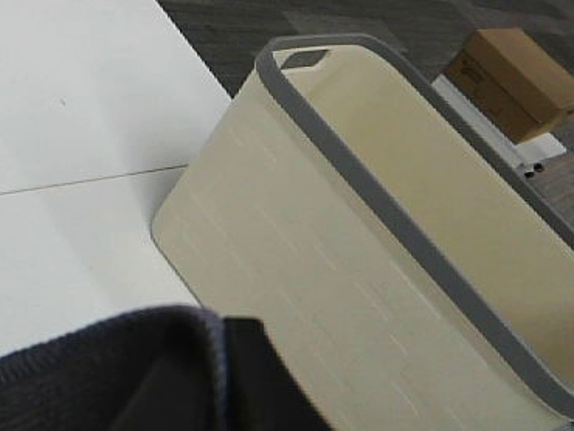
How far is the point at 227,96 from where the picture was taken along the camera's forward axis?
954 mm

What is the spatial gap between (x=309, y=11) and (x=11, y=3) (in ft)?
8.576

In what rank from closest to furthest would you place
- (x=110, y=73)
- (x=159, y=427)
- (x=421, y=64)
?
(x=159, y=427) → (x=110, y=73) → (x=421, y=64)

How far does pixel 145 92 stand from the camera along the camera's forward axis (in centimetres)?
84.0

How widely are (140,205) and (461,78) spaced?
59.69 inches

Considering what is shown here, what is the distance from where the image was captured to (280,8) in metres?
3.116

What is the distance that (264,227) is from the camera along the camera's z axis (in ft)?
2.002

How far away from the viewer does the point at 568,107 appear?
6.624ft

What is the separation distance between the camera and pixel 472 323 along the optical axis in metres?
0.537

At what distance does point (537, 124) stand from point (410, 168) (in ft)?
4.340

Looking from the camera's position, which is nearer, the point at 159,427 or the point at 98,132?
the point at 159,427

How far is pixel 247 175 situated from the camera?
0.607 m

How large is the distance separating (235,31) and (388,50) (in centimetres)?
204.5

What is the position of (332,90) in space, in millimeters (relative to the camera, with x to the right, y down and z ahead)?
(46, -126, 770)

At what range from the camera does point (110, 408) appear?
117 millimetres

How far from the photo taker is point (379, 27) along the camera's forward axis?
3691 mm

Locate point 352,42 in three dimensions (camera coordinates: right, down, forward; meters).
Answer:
(0.063, -0.167, 0.742)

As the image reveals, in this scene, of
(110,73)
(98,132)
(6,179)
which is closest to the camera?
(6,179)

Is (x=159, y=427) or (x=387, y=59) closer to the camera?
(x=159, y=427)

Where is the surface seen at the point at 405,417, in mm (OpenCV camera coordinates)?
(86, 148, 585)

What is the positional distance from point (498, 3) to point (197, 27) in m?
3.418

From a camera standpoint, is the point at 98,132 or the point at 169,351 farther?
the point at 98,132

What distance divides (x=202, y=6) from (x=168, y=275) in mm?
2196
